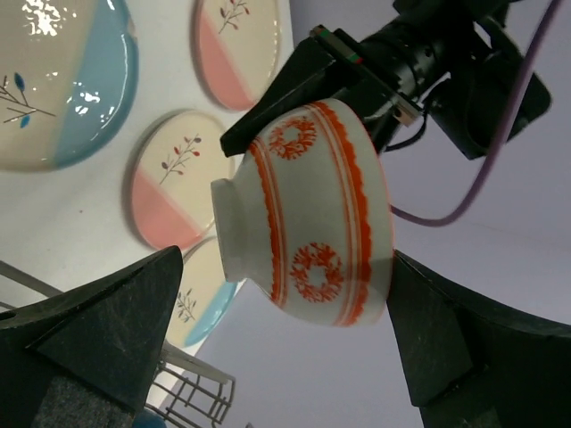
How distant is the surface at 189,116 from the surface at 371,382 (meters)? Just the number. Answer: 0.537
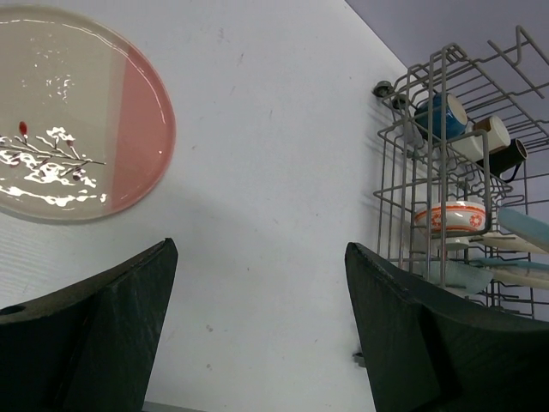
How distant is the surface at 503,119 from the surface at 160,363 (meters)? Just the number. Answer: 0.789
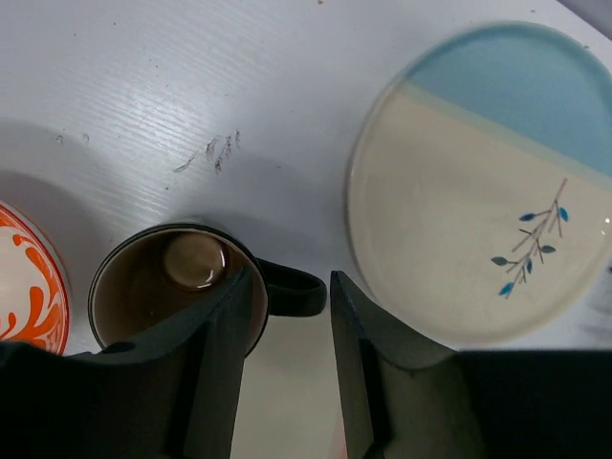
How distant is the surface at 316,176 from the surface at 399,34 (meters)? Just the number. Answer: 0.096
